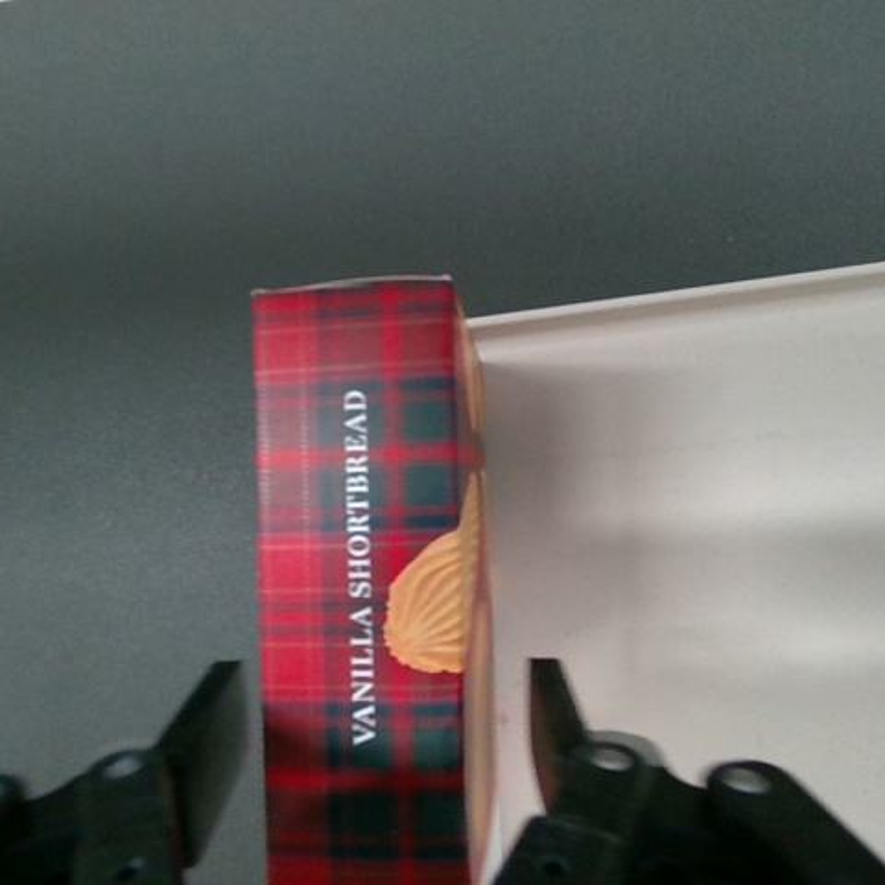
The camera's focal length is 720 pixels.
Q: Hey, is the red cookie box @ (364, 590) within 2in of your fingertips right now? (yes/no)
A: yes
